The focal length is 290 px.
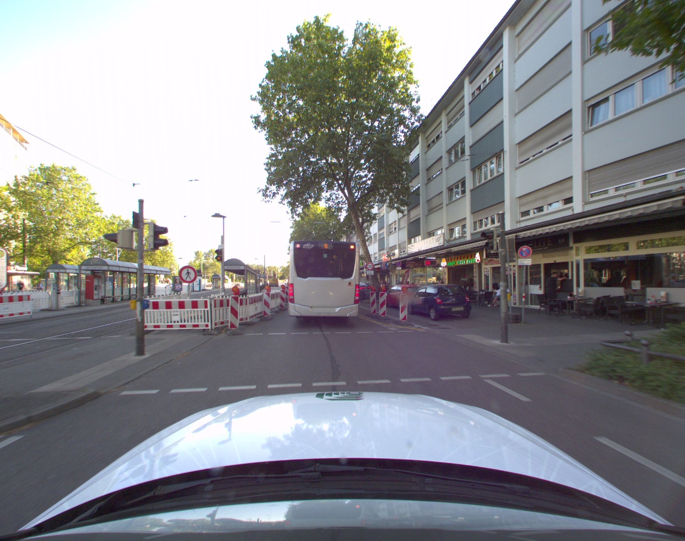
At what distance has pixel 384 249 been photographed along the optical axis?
3825cm

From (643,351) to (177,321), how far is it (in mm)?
12225

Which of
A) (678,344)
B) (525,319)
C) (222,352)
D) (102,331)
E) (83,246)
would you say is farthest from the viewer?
(83,246)

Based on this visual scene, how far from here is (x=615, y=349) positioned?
4757mm

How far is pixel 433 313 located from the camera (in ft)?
39.9

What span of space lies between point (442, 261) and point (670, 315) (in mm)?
14495

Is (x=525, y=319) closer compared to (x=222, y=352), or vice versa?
(x=222, y=352)

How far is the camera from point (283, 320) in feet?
39.4

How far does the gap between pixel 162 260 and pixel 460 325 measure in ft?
264

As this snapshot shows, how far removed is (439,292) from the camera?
12291 millimetres

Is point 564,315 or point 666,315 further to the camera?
point 564,315

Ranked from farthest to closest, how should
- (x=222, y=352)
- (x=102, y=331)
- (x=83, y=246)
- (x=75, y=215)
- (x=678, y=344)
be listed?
(x=83, y=246) > (x=75, y=215) > (x=102, y=331) > (x=222, y=352) > (x=678, y=344)

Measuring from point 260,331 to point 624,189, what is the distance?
13997mm

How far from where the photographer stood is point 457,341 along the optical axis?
7.78m

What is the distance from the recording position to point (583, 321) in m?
10.5

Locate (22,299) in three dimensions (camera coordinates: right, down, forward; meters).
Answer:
(-13.50, 1.20, 11.87)

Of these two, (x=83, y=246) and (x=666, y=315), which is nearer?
(x=666, y=315)

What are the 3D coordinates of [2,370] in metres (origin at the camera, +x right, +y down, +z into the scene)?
(-6.28, 1.82, 5.14)

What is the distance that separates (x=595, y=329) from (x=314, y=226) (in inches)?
2005

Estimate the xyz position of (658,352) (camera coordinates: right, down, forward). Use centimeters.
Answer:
(426, 110, 399)

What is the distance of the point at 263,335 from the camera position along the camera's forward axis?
8.63 metres

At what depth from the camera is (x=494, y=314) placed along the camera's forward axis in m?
13.0

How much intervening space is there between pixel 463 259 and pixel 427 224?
658 cm
